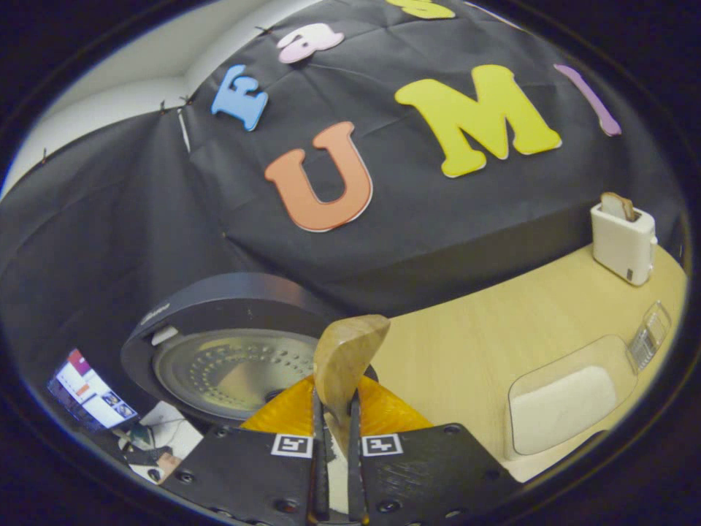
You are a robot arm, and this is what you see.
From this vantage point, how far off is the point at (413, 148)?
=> 504 mm
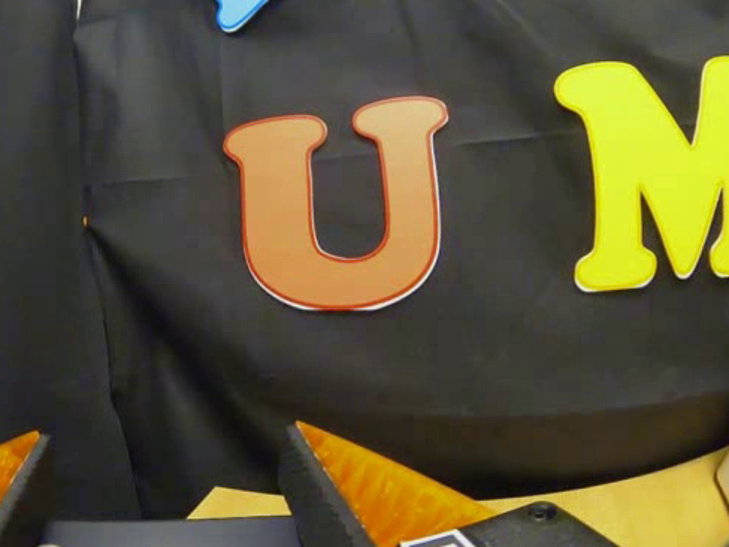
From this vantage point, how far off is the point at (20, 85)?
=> 558 mm
